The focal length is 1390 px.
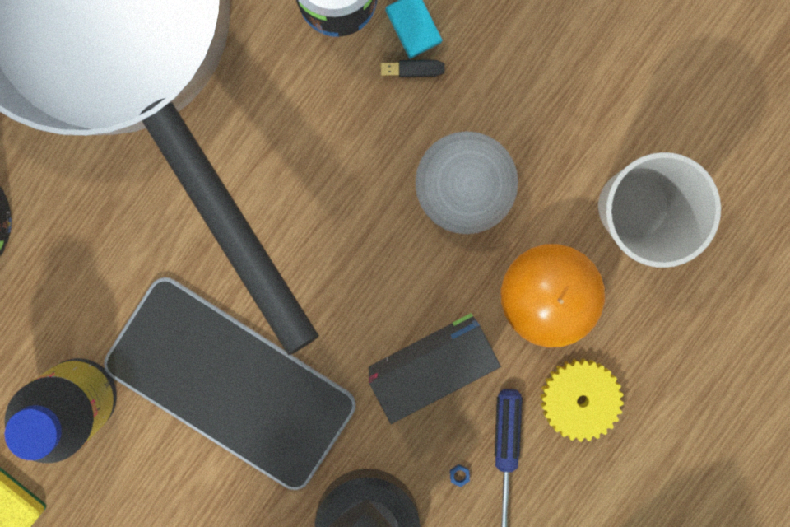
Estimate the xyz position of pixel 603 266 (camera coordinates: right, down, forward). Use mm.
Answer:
(142, 2, 944)

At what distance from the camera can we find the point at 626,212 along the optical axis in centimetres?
93.8

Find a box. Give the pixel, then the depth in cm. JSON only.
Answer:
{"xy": [432, 368], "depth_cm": 87.2}

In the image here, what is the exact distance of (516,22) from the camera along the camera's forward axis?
93.1 cm

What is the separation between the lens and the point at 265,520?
951 mm

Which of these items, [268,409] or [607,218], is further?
[268,409]

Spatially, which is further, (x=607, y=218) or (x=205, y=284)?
(x=205, y=284)

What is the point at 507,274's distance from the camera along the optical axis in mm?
907

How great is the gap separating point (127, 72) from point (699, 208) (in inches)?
15.13

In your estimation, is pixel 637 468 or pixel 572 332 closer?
pixel 572 332

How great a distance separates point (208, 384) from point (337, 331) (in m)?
0.094

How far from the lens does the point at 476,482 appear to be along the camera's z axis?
953mm

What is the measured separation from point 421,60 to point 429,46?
1.4cm

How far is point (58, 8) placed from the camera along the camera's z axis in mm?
920

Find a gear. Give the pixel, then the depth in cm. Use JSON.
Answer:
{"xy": [594, 405], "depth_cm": 93.7}

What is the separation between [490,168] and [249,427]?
0.791 ft

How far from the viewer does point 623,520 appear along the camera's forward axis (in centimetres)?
95.7

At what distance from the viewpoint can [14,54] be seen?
0.922 metres

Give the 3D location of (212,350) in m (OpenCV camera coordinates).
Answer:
(-0.123, 0.058, 0.934)
